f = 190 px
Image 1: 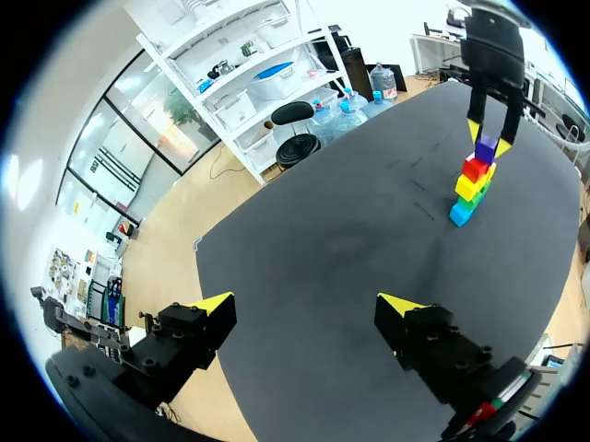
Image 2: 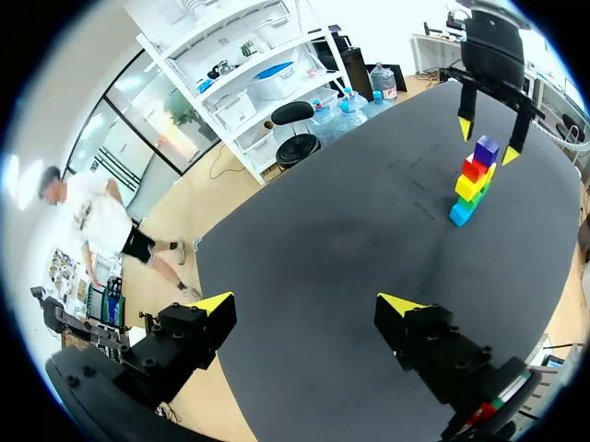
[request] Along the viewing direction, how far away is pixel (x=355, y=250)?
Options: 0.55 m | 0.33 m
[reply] 0.33 m
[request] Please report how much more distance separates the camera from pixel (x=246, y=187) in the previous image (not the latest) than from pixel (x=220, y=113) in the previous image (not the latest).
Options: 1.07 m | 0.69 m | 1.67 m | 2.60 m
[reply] 0.69 m
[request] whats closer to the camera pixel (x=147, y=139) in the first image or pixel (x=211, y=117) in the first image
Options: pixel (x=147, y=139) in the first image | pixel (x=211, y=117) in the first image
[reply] pixel (x=211, y=117) in the first image
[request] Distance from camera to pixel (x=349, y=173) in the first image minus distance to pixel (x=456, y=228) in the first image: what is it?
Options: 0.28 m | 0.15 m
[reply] 0.15 m
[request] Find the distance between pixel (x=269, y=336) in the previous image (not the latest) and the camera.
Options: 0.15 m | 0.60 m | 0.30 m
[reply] 0.30 m
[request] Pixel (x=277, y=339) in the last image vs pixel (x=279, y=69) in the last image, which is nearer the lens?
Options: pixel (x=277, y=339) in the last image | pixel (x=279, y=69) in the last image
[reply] pixel (x=277, y=339) in the last image
